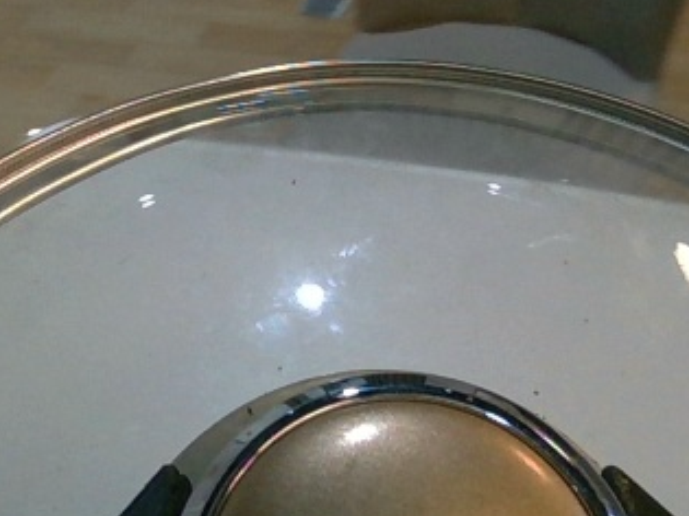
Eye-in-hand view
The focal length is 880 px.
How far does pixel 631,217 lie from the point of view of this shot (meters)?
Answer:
0.181
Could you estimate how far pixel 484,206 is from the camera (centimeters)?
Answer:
18.5
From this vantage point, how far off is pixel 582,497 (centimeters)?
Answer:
8.2
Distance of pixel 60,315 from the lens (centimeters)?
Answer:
17.0
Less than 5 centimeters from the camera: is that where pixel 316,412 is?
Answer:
nope
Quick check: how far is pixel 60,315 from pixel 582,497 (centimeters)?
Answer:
11.8
